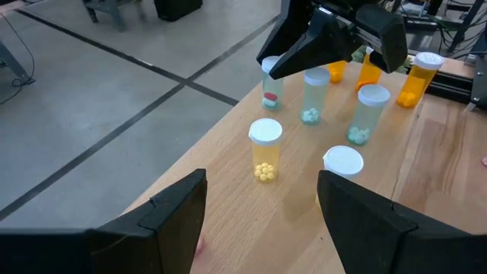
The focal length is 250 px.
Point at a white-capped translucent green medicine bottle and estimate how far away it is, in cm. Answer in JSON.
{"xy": [316, 75], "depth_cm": 25.1}
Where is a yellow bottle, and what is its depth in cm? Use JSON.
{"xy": [428, 61], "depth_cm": 25.8}
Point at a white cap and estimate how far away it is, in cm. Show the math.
Location: (266, 129)
Opposite edges: (249, 132), (281, 132)
Apparent span = 281 − 249 = 32 px
Real span ≈ 2.6 cm
Distance = focal length × real span ÷ apparent span = 250 × 2.6 ÷ 32 = 20.3 cm
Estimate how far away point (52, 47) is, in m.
2.623
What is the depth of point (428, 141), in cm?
44.9
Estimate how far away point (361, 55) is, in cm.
39.2
